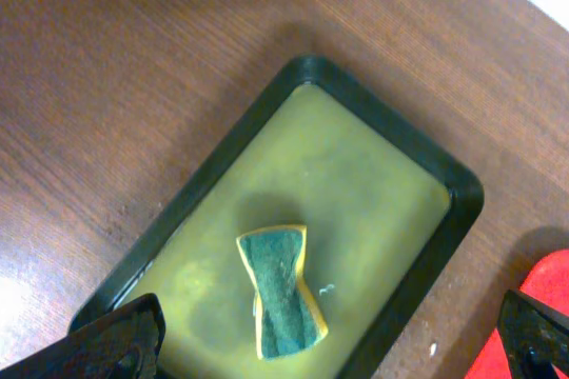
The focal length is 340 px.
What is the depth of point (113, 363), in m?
0.075
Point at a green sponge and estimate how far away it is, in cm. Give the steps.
Location: (292, 327)
Edge pixels: (271, 228), (294, 353)
Apparent span = sqrt((294 - 271)^2 + (353 - 228)^2) = 127 px
Physical span ≈ 9.3 cm
Depth = focal length * physical span / apparent span = 340 * 9.3 / 127 = 24.9 cm
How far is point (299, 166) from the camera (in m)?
0.292
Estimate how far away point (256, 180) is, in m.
0.285
